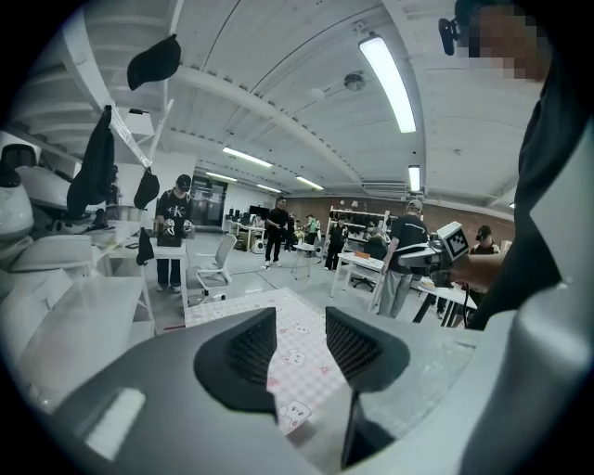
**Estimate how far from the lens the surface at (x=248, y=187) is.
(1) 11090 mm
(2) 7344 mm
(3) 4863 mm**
3

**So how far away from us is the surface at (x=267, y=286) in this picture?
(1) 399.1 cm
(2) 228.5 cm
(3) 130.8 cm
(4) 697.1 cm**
2

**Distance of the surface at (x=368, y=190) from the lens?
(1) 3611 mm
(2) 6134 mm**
1

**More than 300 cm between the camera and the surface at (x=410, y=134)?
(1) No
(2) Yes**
1

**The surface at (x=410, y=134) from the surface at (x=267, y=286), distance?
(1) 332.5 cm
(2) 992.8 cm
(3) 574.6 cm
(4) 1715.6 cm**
1

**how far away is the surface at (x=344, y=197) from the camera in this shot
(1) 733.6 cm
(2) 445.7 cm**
2

